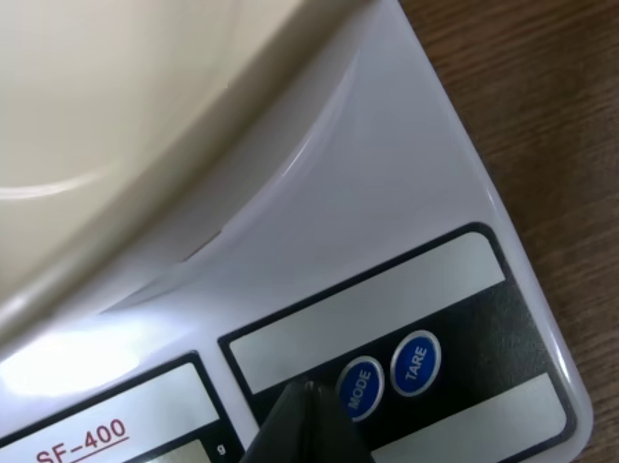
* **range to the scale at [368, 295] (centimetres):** 10.3
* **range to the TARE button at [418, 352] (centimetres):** 10.3
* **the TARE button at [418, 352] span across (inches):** 0.4
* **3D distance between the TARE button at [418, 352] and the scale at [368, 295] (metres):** 0.017
